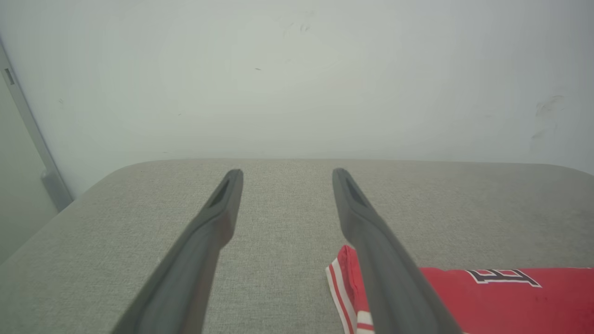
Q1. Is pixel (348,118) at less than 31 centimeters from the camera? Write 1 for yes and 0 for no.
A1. 0

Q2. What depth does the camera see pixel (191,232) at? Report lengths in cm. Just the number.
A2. 7.0

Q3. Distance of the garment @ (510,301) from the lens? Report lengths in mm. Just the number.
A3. 203

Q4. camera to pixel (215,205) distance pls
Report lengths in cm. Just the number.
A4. 8.2

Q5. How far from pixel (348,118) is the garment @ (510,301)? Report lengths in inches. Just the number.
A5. 18.7

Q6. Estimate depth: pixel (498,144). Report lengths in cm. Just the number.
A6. 67.5

